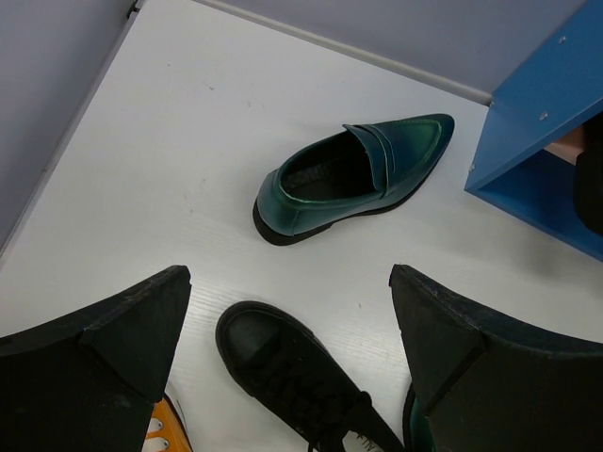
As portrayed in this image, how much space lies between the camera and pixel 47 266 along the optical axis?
388mm

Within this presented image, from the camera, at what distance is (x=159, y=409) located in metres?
0.331

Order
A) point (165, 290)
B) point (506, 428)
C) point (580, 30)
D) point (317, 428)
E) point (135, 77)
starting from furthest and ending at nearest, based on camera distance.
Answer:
point (135, 77)
point (580, 30)
point (317, 428)
point (165, 290)
point (506, 428)

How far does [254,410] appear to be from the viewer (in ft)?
1.263

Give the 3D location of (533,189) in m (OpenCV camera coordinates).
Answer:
(0.331, -0.060, 0.527)

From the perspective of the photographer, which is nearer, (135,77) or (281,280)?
(281,280)

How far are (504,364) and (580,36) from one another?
18.58 inches

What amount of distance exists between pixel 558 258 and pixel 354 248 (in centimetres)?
30.2

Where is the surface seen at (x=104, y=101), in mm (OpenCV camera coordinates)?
(-249, -162, 455)

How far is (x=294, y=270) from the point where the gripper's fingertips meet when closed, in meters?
0.290

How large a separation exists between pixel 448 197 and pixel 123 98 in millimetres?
447

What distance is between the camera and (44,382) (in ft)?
0.218

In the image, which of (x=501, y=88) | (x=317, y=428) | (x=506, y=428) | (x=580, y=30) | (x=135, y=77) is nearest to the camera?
(x=506, y=428)

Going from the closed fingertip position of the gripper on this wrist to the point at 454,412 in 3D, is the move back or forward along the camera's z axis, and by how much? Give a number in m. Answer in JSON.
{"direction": "back", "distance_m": 0.062}

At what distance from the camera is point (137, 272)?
1.323 ft

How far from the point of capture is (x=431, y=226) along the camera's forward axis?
490 millimetres

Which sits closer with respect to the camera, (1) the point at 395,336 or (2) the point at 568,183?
(1) the point at 395,336

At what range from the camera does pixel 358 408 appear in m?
0.355

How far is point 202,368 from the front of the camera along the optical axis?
1.271 feet

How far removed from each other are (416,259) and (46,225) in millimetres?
435

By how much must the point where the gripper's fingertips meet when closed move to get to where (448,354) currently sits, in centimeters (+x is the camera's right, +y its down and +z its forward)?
(4.2, 1.4, -5.9)

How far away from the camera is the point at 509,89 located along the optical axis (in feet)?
1.658

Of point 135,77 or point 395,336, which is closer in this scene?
point 395,336

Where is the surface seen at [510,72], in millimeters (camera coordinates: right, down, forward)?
(291, -224, 516)

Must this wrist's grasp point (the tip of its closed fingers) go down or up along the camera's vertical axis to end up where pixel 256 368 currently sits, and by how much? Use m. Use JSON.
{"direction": "down", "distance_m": 0.116}

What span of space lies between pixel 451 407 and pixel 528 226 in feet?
1.700

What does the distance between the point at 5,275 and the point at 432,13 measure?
1.918 ft
